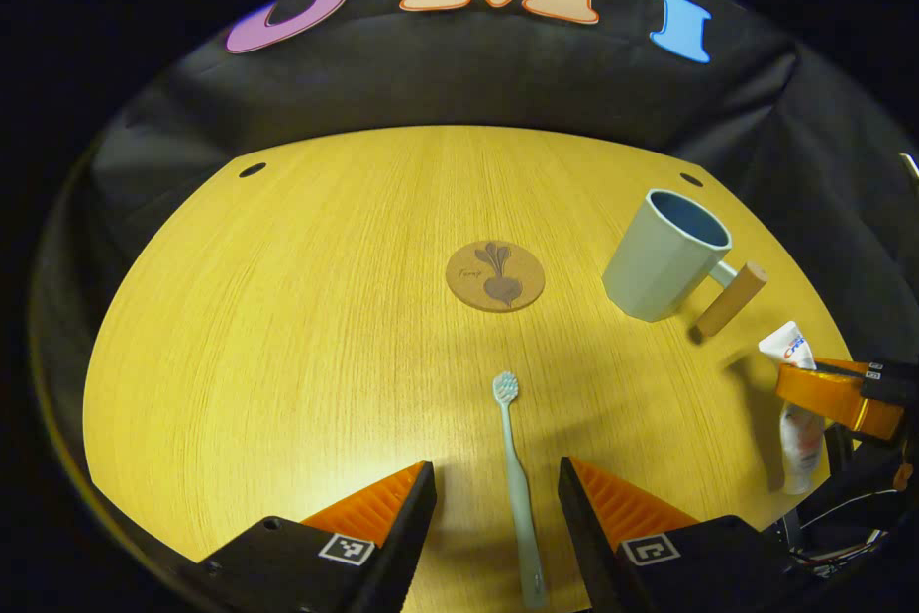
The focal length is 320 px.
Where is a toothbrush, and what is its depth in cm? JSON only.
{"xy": [504, 384], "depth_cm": 19.1}
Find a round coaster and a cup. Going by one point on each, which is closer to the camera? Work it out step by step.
Round coaster: at (495, 275), depth ~ 24.7 cm
Cup: at (675, 243), depth ~ 17.6 cm
Depths: 17.6 < 24.7
Answer: cup
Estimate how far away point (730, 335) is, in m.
0.251
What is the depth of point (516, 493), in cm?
15.2
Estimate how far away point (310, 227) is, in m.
0.264
